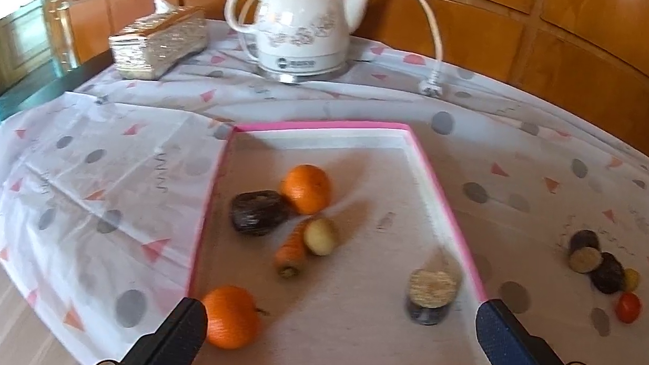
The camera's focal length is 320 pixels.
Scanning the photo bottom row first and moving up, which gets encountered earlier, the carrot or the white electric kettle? The carrot
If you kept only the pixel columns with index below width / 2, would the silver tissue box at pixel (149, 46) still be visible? Yes
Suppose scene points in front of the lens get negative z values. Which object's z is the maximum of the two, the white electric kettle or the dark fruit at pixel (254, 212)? The dark fruit
